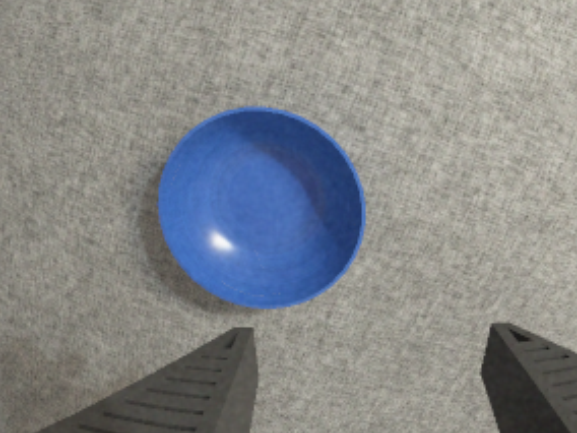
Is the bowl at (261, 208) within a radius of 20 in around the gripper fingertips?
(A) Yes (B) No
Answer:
A
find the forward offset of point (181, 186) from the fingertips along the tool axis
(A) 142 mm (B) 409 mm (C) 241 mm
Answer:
C
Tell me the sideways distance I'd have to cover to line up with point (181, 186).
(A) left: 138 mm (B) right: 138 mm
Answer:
A
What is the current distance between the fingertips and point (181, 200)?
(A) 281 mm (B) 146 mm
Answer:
A
